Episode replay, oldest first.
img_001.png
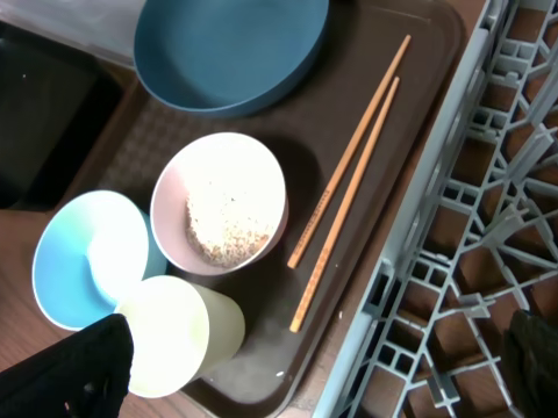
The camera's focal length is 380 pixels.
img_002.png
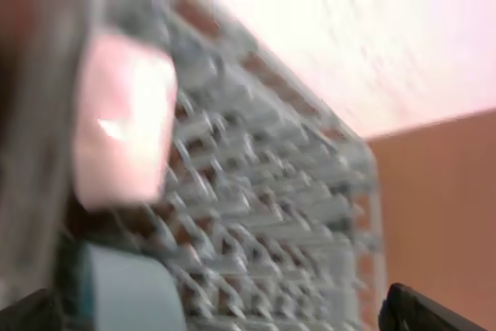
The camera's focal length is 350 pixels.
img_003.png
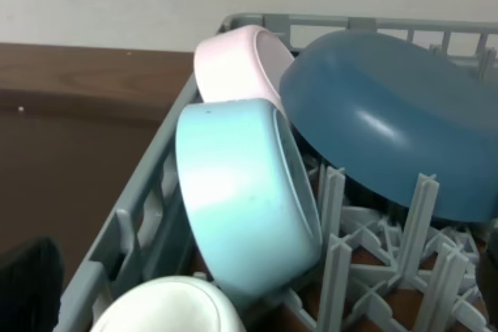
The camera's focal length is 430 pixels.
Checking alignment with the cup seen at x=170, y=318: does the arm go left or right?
left
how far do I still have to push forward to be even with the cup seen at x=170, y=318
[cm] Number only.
4.0
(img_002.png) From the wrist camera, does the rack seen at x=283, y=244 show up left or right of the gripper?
right
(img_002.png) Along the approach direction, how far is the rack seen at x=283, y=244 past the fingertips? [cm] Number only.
32.3
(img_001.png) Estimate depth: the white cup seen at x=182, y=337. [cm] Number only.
24.5
